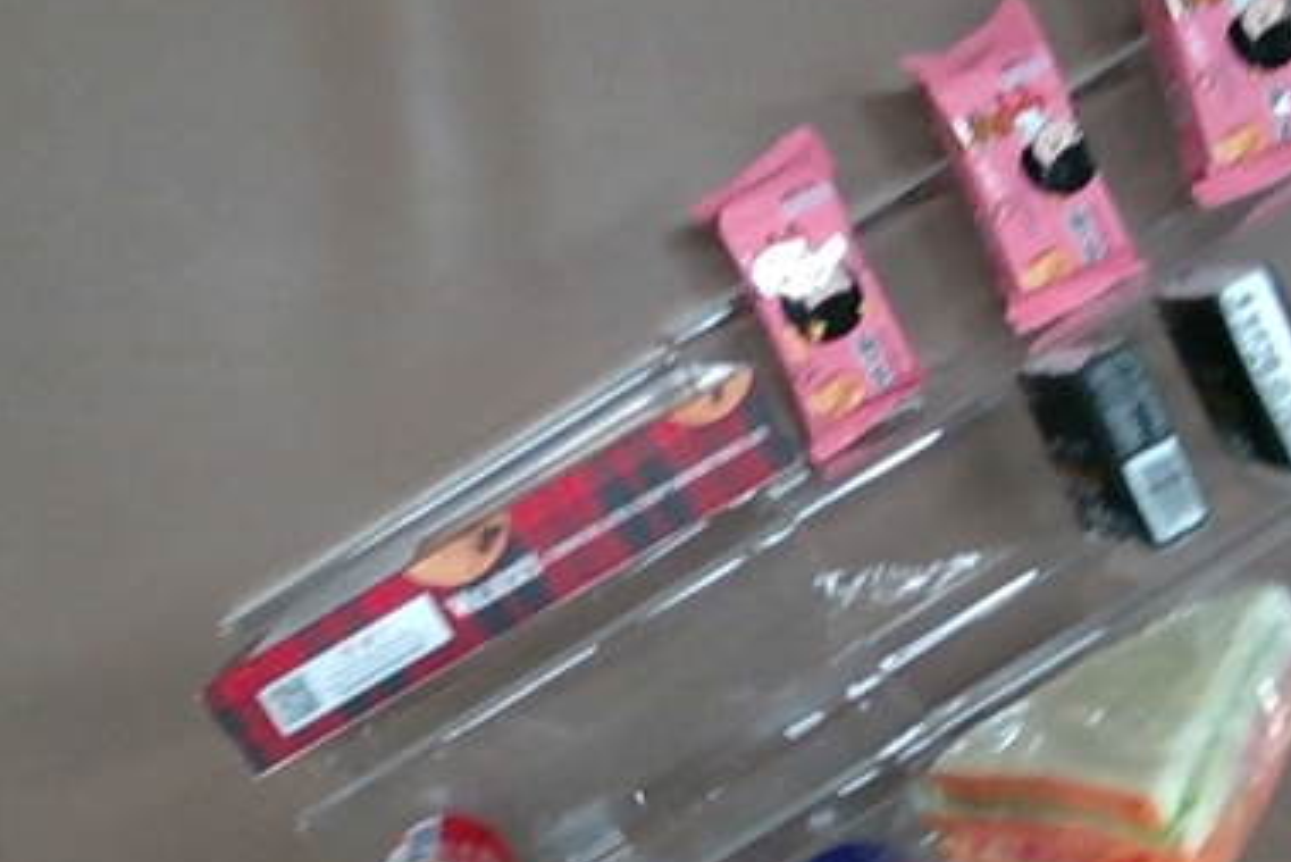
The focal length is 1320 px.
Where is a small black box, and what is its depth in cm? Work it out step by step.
Location: (1125, 471)
Edges: (1068, 345), (1159, 543)
Apparent size = sqrt((1159 - 1068)^2 + (543 - 345)^2) = 218 px
True size: about 7.7 cm
Depth = focal length * true size / apparent size = 1320 * 7.7 / 218 = 46.6 cm
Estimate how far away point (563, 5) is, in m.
0.57
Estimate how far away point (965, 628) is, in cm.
61.0
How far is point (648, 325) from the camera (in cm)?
58.6
